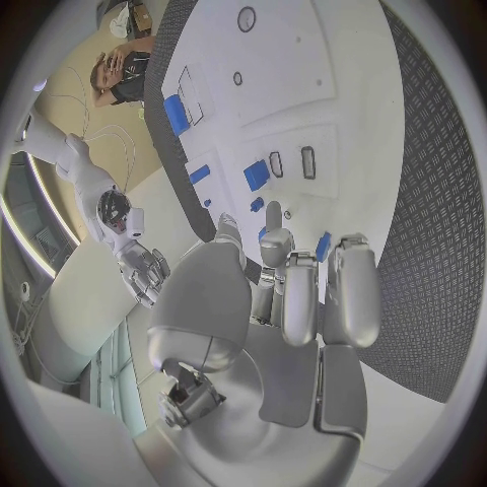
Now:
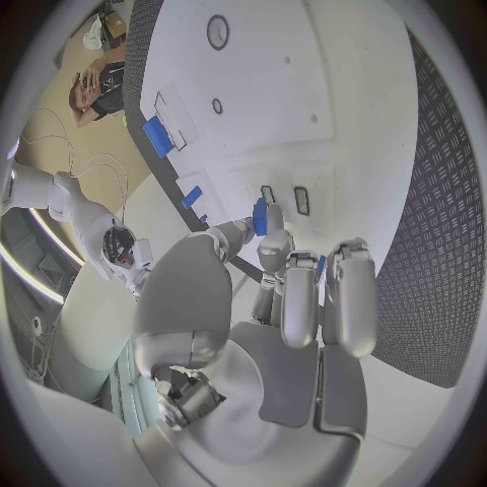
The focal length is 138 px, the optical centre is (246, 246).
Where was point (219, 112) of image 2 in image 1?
[239, 83]
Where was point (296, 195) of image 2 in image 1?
[303, 157]
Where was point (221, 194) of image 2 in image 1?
[229, 172]
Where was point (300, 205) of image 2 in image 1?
[307, 168]
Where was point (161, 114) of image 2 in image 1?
[184, 89]
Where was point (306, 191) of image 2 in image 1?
[313, 151]
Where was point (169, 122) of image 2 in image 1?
[190, 98]
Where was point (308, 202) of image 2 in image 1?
[314, 163]
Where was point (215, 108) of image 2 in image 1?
[235, 80]
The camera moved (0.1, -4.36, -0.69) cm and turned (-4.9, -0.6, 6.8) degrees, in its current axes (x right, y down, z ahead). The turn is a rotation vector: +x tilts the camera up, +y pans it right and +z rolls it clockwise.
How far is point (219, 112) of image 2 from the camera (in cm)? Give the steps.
Match in image 1: (239, 83)
Lens distortion: too large to triangulate
Depth by eye ≈ 10.0 cm
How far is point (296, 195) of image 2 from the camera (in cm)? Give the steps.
Match in image 1: (303, 157)
Lens distortion: too large to triangulate
Depth by eye ≈ 10.9 cm
